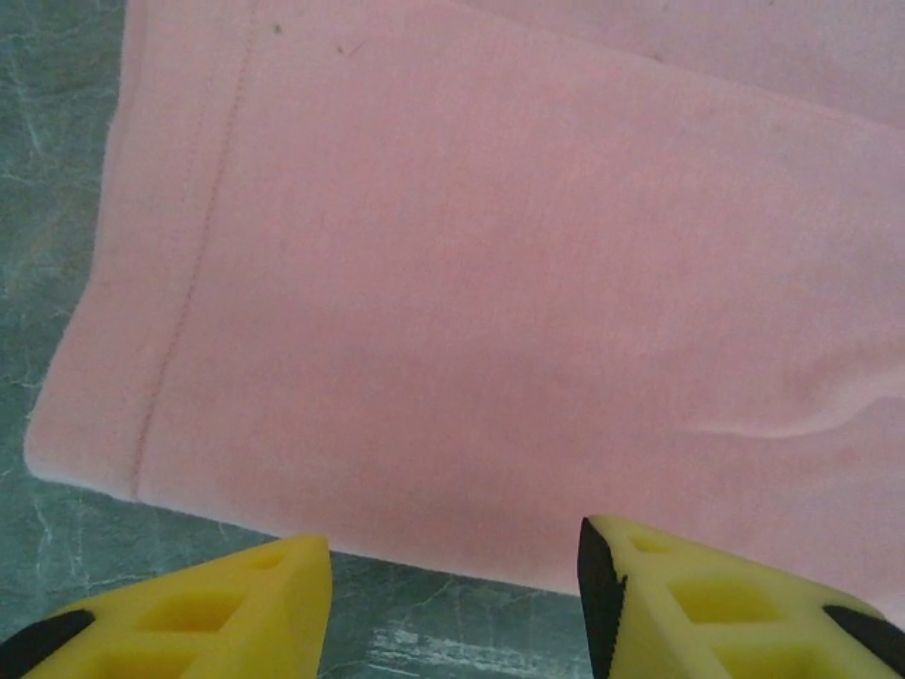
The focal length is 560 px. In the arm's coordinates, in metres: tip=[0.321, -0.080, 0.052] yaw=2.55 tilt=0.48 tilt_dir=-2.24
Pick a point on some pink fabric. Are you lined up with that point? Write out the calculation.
Pink fabric: at (457, 279)
Going straight down, the gripper lands at: (447, 489)
Error right in the image ≈ 0.003 m
Error up in the image ≈ 0.050 m
Image right, in the arm's axes = (cos(yaw), sin(yaw)) = (cos(2.55), sin(2.55)) = (-0.830, 0.558)
Image up, in the arm's axes = (-sin(yaw), cos(yaw)) = (-0.558, -0.830)
Move = error right × image right + error up × image up = 0.003 × (-0.830, 0.558) + 0.050 × (-0.558, -0.830) = (-0.030, -0.040) m
New position = tip + move = (0.321, -0.080) + (-0.030, -0.040) = (0.291, -0.120) m
Distance to move = √((-0.030)² + (-0.040)²) = 0.050 m
Lined up (within 0.02 m)? 0.050 ≥ 0.02, so no
